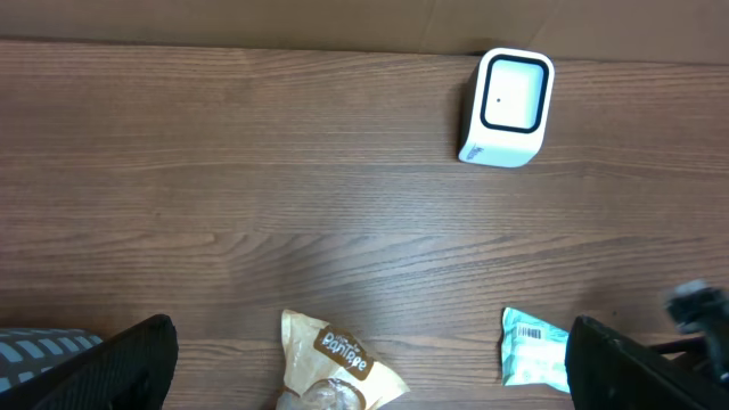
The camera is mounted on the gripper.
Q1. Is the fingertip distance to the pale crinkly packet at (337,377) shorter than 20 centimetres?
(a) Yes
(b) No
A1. b

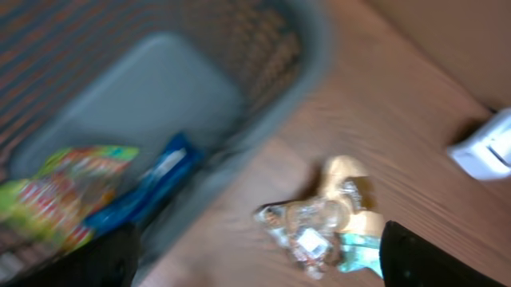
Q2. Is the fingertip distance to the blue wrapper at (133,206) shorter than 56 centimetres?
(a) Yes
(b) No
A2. a

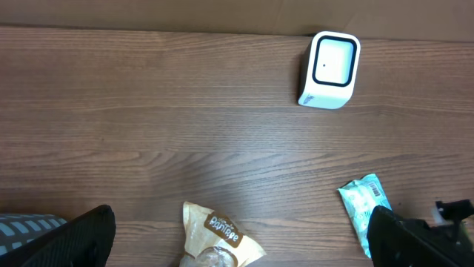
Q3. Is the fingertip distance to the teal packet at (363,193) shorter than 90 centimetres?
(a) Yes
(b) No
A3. a

